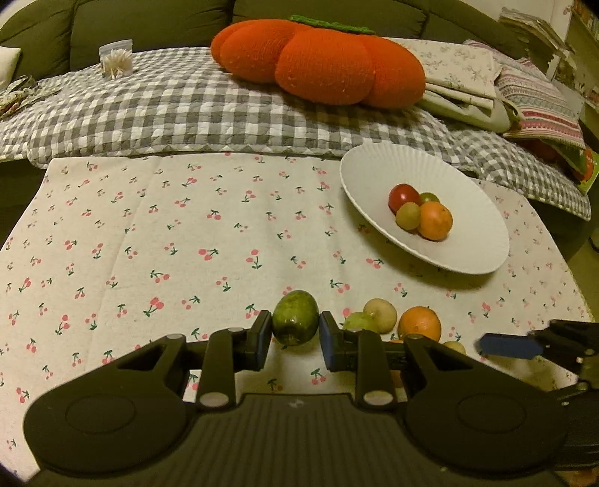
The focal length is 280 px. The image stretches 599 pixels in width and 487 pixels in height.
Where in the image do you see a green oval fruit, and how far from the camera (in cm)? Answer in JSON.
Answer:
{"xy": [295, 317], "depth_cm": 14.4}

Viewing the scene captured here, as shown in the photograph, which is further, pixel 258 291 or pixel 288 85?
pixel 288 85

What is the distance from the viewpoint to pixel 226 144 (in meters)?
0.322

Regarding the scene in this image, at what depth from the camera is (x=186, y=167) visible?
12.21 inches

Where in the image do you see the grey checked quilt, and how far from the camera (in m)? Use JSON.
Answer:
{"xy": [150, 112], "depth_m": 0.299}

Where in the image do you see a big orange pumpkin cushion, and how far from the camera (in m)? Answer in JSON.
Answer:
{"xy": [318, 64], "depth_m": 0.283}

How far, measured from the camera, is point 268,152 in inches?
13.02

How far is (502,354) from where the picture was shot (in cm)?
16.9

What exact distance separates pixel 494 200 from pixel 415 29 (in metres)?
0.651

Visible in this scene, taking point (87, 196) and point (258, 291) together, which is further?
point (87, 196)

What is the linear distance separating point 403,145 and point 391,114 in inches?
2.65

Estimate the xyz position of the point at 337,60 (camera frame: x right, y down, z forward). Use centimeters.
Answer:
(5.2, -23.9, 28.5)

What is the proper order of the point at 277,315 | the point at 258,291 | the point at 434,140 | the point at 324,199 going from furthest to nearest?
the point at 434,140
the point at 324,199
the point at 258,291
the point at 277,315

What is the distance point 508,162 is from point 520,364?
0.408m

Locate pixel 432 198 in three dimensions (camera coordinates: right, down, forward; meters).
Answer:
(0.158, -0.062, 0.292)

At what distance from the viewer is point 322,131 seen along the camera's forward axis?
34.1cm

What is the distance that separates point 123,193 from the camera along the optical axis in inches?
10.57

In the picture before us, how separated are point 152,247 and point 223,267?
2.81 inches

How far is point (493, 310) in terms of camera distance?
0.232 meters

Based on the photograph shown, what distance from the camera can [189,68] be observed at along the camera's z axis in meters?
0.391
